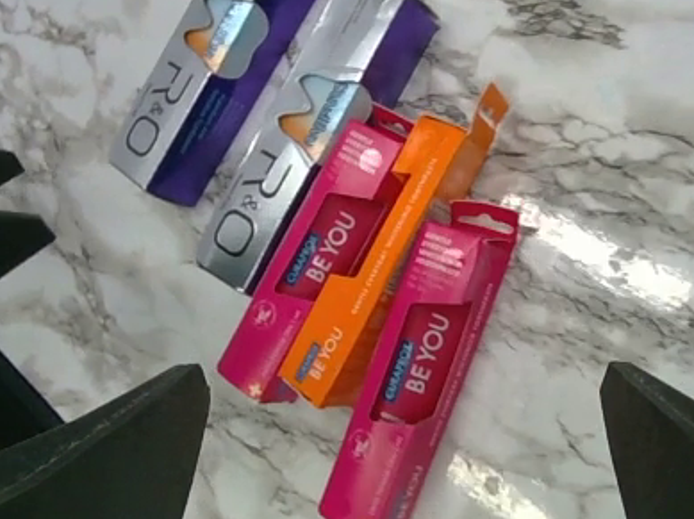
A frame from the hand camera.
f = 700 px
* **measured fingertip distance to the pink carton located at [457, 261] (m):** 0.194
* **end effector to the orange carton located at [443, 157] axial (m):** 0.191
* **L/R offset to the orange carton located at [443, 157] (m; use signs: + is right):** +0.014
